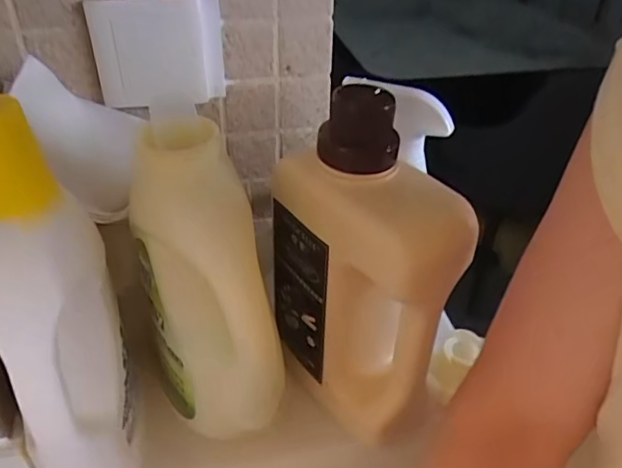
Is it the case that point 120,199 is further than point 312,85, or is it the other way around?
point 312,85

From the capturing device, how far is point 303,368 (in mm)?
483

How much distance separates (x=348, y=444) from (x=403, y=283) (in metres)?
0.198

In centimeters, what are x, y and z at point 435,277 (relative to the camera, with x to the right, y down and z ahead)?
(8.2, 2.9, 35.8)

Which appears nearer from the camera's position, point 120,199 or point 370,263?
point 370,263

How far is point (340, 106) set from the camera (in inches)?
14.14

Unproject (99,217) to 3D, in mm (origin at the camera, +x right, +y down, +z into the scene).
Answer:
(-163, -12, 420)

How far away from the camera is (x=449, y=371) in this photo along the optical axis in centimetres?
47.8

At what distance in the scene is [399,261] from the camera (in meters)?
0.346

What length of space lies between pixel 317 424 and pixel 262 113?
0.920 feet

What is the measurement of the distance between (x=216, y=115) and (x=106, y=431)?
10.88 inches

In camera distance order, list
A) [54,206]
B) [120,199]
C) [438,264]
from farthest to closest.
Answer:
[120,199] → [438,264] → [54,206]

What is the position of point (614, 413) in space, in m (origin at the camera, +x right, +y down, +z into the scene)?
(0.151, 0.089, 0.272)

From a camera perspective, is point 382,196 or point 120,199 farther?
point 120,199

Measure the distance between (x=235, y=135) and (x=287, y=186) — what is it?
140mm

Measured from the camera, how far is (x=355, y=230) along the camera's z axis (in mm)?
362

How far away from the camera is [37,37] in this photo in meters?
0.423

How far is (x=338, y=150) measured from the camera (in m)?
0.365

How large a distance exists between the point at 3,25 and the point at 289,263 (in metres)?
0.284

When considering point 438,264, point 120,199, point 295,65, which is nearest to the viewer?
point 438,264

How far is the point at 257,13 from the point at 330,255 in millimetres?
215

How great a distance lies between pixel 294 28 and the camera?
1.515 ft

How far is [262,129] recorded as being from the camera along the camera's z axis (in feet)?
1.674
